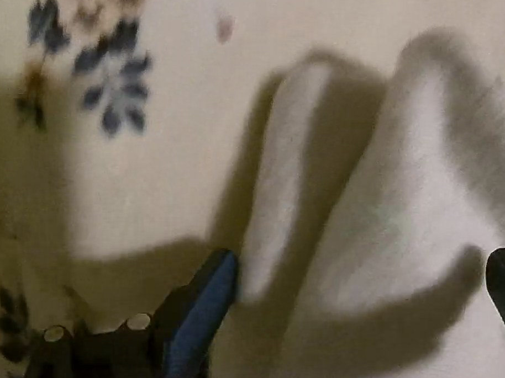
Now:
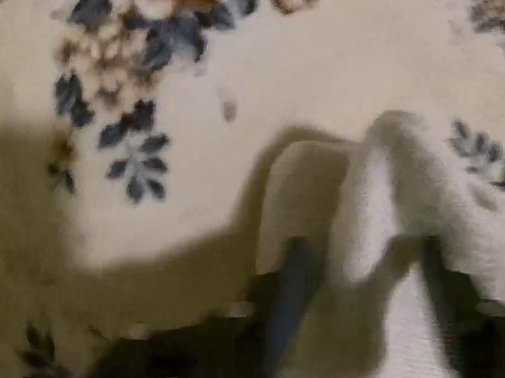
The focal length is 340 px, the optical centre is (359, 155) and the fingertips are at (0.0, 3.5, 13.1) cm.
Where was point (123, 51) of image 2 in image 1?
out of view
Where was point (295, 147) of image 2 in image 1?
[301, 70]
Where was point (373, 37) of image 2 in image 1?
out of view
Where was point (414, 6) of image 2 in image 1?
out of view
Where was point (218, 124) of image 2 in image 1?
[211, 44]
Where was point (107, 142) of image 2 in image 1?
[83, 68]
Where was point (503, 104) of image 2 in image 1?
out of view
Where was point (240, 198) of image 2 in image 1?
[234, 127]
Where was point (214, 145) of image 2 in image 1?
[205, 67]
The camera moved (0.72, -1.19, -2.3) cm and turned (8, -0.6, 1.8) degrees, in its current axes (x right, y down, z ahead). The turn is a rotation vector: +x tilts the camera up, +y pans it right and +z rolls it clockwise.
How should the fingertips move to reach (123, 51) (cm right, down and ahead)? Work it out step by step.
Same point in image 1: out of view, so can't triangulate
Estimated depth ≈ 14.2 cm
Right of the camera ≈ -12.5 cm
Down from the camera ≈ -5.5 cm
From the fingertips = (right, down, depth) - fingertips = (-12.5, -5.5, 14.2) - (0.0, 3.5, 13.1) = (-12.5, -9.0, 1.1) cm
Between the fingers? no
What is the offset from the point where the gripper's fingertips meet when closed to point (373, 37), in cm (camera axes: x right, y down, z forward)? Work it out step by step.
Same point in image 1: out of view, so can't triangulate
Estimated depth ≈ 23.9 cm
Right of the camera ≈ 1.0 cm
Down from the camera ≈ -8.7 cm
From the fingertips = (right, down, depth) - fingertips = (1.0, -8.7, 23.9) - (0.0, 3.5, 13.1) = (1.0, -12.2, 10.8) cm
Between the fingers? no
